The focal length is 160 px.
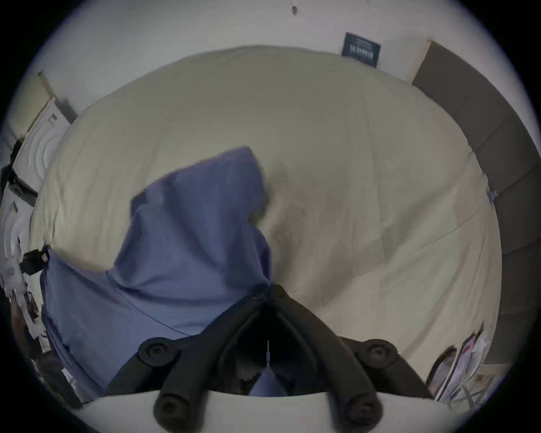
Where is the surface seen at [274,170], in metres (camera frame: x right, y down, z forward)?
(0.004, -0.046, 0.153)

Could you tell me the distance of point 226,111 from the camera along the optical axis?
0.624 feet

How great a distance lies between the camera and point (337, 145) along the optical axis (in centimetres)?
16.5

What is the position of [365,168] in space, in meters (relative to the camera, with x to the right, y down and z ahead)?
(0.107, -0.055, 0.155)

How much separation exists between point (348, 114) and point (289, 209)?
18.4cm

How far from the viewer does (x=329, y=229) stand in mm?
134

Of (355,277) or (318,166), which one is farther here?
(318,166)

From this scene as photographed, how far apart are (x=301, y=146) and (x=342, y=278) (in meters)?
0.139

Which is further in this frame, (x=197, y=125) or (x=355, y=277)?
(x=197, y=125)

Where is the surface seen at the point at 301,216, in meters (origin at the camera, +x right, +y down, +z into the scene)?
(0.027, 0.000, 0.138)

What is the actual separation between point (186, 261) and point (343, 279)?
144 millimetres

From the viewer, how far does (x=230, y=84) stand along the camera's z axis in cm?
22.6

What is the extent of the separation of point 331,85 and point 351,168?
21.6 cm

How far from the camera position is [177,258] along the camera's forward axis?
0.453 feet

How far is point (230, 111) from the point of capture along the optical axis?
189mm

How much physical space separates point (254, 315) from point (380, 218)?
0.468ft

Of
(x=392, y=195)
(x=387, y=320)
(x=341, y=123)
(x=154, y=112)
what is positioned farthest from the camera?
(x=154, y=112)

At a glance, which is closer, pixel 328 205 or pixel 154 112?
pixel 328 205

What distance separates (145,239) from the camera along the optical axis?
0.147m

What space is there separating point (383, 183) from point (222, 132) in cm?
19.8

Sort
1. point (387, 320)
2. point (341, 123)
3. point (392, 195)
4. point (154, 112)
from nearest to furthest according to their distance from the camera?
1. point (387, 320)
2. point (392, 195)
3. point (341, 123)
4. point (154, 112)

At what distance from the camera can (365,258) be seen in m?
0.124

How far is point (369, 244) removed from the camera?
0.128m
